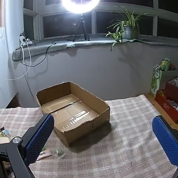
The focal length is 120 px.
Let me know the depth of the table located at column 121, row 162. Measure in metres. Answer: 0.235 metres.
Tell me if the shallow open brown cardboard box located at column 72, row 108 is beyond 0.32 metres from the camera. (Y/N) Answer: Y.
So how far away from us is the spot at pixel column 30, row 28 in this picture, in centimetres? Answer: 115.5 centimetres.
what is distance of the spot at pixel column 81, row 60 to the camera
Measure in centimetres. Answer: 76.0 centimetres.
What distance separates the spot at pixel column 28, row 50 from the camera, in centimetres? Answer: 69.7 centimetres.
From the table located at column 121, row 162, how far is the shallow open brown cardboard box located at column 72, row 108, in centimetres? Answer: 26.3 centimetres.
